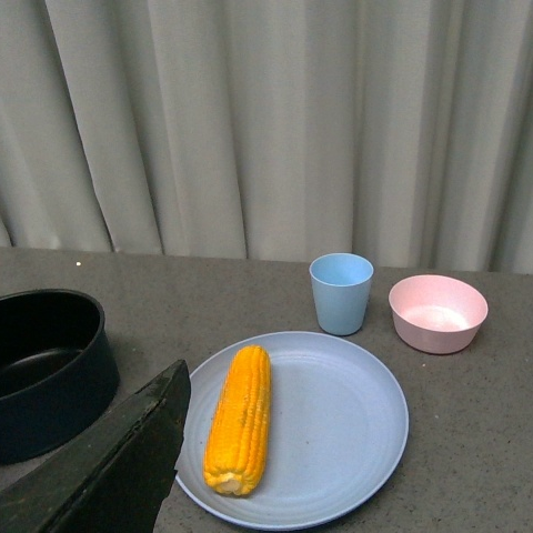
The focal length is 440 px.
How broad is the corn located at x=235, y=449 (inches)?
I'd say 1.9 inches.

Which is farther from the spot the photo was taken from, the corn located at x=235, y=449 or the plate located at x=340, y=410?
The plate lies farther out.

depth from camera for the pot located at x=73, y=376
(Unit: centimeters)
It's roughly 39.9 centimeters from the lens.

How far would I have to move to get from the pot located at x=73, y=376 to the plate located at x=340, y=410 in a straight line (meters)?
Around 0.253 meters, point to point.

